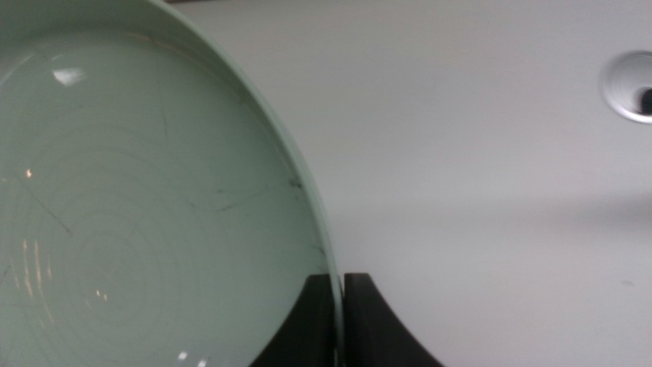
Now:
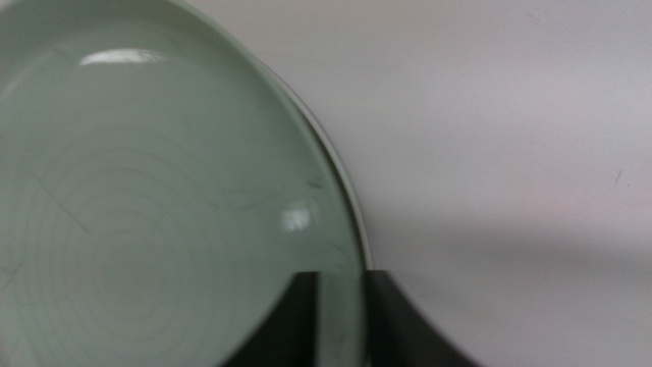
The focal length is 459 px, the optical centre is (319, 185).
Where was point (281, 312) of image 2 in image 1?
on the gripper
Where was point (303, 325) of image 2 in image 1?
on the gripper
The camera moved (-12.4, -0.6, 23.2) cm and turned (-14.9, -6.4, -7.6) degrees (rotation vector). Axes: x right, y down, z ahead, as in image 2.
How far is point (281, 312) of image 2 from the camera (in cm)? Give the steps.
Match in image 1: it moves with the camera, so can't triangulate
Depth ~ 9.3 cm
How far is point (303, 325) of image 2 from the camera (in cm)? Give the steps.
Match in image 1: it moves with the camera, so can't triangulate
Depth ~ 8.9 cm
